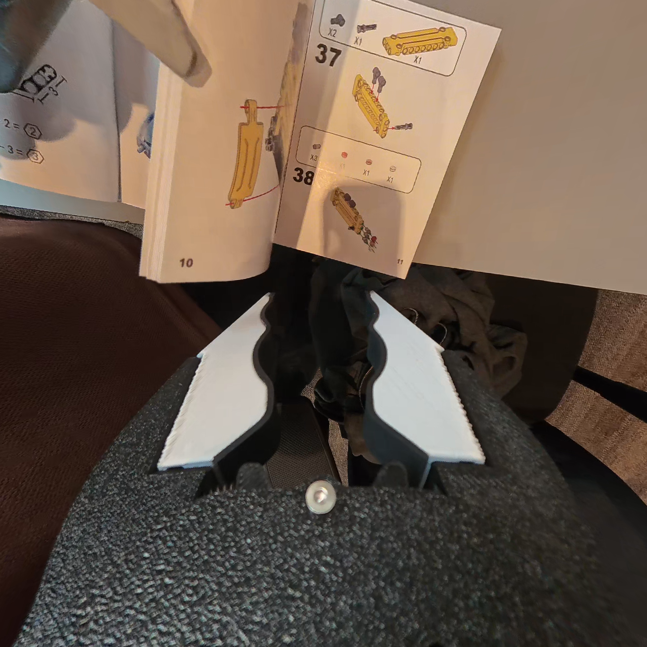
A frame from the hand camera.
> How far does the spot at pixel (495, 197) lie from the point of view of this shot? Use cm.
That's 16.4 centimeters.
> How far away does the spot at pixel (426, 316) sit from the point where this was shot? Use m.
Somewhere near 0.424 meters.
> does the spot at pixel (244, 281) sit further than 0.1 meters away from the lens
Yep
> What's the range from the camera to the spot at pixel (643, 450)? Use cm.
118.9 centimeters or so.
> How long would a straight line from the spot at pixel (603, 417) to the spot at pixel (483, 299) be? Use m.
Best guess: 1.247 meters.
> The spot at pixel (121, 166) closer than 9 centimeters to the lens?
Nope
